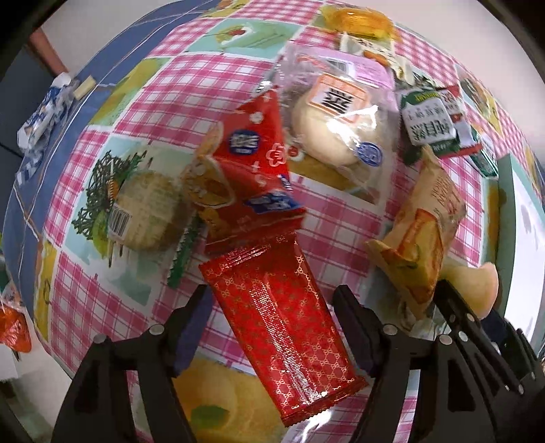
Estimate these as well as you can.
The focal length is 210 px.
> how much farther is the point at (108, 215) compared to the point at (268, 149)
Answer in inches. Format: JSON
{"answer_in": 1.3}
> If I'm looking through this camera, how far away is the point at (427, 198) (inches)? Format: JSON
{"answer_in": 3.7}
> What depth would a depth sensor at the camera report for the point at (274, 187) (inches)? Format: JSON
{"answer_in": 3.3}
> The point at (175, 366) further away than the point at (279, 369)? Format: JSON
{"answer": false}
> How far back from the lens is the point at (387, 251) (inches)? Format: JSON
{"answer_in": 3.7}
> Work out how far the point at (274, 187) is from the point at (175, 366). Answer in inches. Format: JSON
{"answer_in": 3.1}
